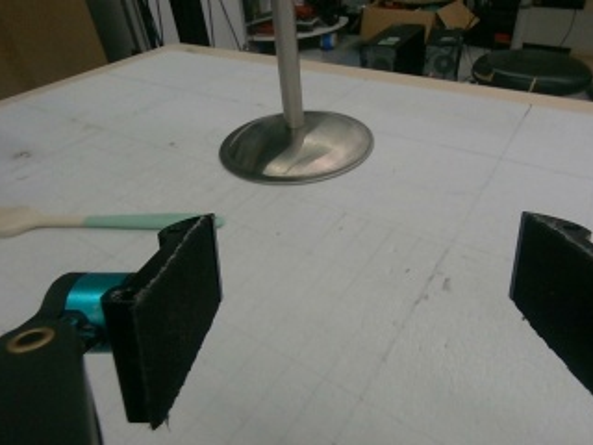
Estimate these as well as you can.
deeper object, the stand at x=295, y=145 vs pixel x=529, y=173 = stand at x=295, y=145
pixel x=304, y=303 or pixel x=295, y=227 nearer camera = pixel x=304, y=303
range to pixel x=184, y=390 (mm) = 201
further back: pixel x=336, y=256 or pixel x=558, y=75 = pixel x=558, y=75
